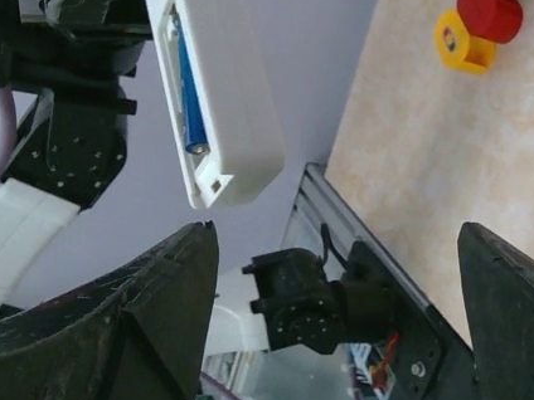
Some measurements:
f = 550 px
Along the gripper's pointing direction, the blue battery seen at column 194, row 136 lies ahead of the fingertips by 2.2 centimeters.
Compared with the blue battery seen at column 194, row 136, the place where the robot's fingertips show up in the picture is lower.
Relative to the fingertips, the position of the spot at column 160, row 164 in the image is higher.
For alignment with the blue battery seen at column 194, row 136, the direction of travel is left.
